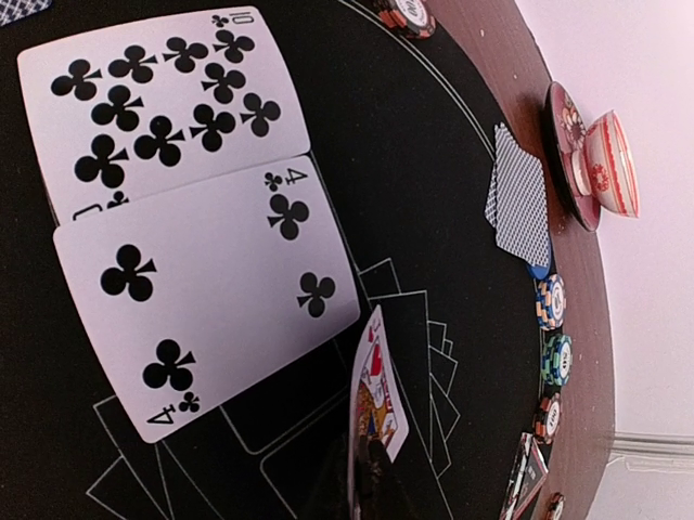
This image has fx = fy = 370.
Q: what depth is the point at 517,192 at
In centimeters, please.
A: Approximately 22.7 cm
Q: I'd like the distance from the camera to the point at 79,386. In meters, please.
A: Approximately 0.071 m
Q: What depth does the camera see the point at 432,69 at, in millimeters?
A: Approximately 183 mm
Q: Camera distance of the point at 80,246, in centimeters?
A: Approximately 7.5 cm
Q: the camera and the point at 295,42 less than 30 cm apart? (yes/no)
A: Yes
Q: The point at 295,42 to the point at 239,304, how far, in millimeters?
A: Approximately 100 mm
